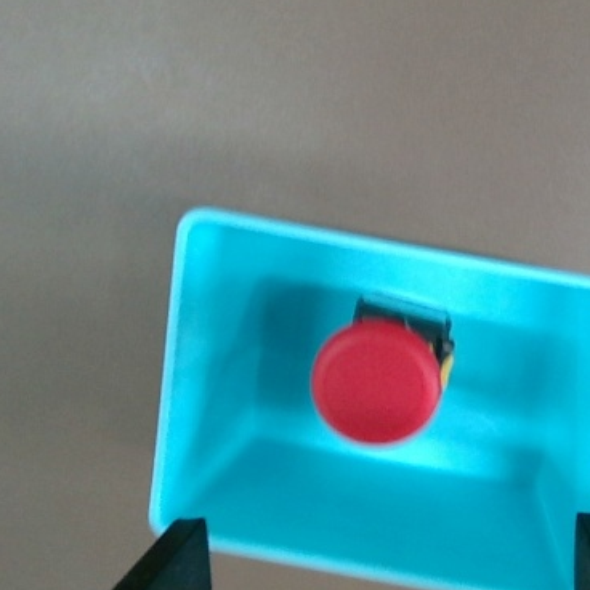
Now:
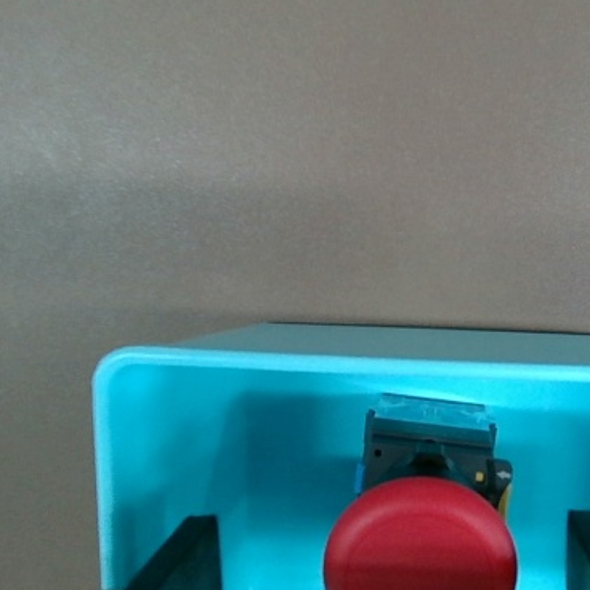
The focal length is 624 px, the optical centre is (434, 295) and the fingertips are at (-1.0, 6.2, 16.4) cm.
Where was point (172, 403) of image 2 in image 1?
[222, 262]
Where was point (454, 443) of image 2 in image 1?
[416, 323]
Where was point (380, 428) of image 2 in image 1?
[365, 306]
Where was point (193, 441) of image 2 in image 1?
[230, 297]
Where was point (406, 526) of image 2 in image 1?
[371, 351]
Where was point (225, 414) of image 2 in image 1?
[253, 287]
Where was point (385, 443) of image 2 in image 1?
[367, 315]
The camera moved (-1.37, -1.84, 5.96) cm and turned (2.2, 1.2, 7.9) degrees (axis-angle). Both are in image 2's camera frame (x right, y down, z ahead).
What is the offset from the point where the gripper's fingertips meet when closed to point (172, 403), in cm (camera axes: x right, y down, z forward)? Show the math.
In image 1: (222, 262)
Lens distortion: small
Without the rotation = (222, 262) rotated by (-2.2, -1.2, -7.9) degrees = (207, 316)
Shift in y = 316 − 403 = -87 px
Pixels from centre = 316 − 295 = 21 px
Depth = (focal length × move down − pixels from centre × move ahead) ÷ shift = (624 × (-1.84) − 21 × 5.96) ÷ (-87) = (-1148.16 − 125.16) ÷ (-87) = -1273.32 ÷ (-87) = 14.6 cm
Right of the camera = (x − centre x) × depth ÷ focal length = (172 − 434) × 14.6 ÷ 624 = -6.1 cm
Down from the camera = (y − centre y) × depth ÷ focal length = (403 − 295) × 14.6 ÷ 624 = 2.5 cm
From the fingertips = (right, down, depth) − fingertips = (-6.1, 2.5, 14.6) − (-1.0, 6.2, 16.4) = (-5.1, -3.7, -1.8) cm
Between the fingers? no
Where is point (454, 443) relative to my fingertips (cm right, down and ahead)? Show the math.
In image 1: (416, 323)
Lens distortion: small
Without the rotation = (416, 323) rotated by (-2.2, -1.2, -7.9) degrees = (409, 350)
Shift in y = 350 − 443 = -93 px
Pixels from centre = 350 − 295 = 55 px
Depth = (focal length × move down − pixels from centre × move ahead) ÷ shift = (624 × (-1.84) − 55 × 5.96) ÷ (-93) = (-1148.16 − 327.8) ÷ (-93) = -1475.96 ÷ (-93) = 15.9 cm
Right of the camera = (x − centre x) × depth ÷ focal length = (454 − 434) × 15.9 ÷ 624 = 0.5 cm
Down from the camera = (y − centre y) × depth ÷ focal length = (443 − 295) × 15.9 ÷ 624 = 3.8 cm
From the fingertips = (right, down, depth) − fingertips = (0.5, 3.8, 15.9) − (-1.0, 6.2, 16.4) = (1.5, -2.4, -0.5) cm
Between the fingers? no
